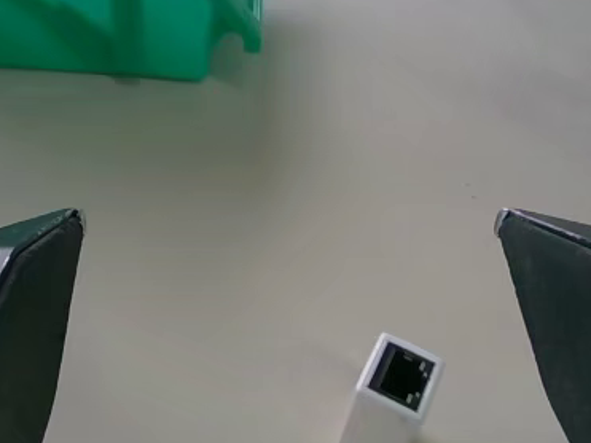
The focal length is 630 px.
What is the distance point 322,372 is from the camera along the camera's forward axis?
0.192 m

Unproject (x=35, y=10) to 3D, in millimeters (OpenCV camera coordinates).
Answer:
(-113, -92, 260)

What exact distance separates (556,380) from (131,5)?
0.749 feet

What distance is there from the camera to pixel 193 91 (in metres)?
0.288

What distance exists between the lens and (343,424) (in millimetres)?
180

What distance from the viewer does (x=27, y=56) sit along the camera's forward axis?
0.279 m

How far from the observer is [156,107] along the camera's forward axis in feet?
0.910

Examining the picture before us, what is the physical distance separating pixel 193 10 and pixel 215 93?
0.041 metres

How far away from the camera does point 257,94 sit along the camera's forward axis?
0.956 ft

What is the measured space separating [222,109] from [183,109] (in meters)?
0.017

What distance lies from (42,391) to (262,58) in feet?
0.839

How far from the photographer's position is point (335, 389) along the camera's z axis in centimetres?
18.8

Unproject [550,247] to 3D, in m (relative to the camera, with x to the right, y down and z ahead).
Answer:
(0.036, 0.004, 0.093)

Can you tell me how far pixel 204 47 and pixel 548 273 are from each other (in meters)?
0.215

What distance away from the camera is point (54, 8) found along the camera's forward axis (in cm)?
25.9

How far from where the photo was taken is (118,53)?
277mm

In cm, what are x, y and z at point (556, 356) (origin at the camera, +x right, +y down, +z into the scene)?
(3.7, 1.9, 9.2)
